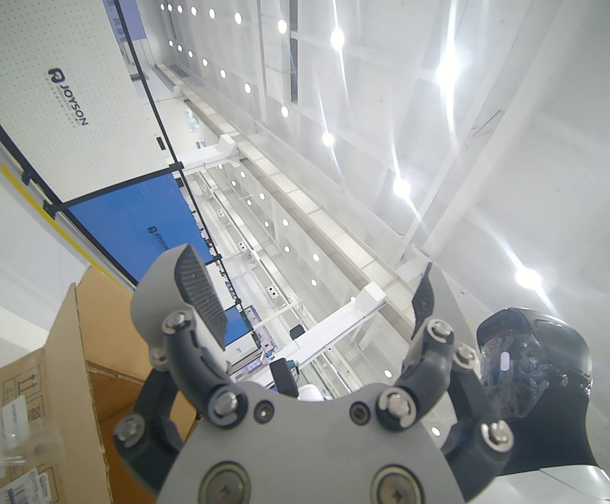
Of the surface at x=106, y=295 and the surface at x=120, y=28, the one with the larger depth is the surface at x=120, y=28.
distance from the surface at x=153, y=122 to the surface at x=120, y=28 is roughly 0.66 meters
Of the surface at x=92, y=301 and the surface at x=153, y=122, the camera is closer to the surface at x=92, y=301.
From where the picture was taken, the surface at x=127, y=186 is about 1.97 meters away.
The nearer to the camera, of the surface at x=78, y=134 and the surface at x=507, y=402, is the surface at x=507, y=402.
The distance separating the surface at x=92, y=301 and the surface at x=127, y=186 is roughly 2.21 meters.
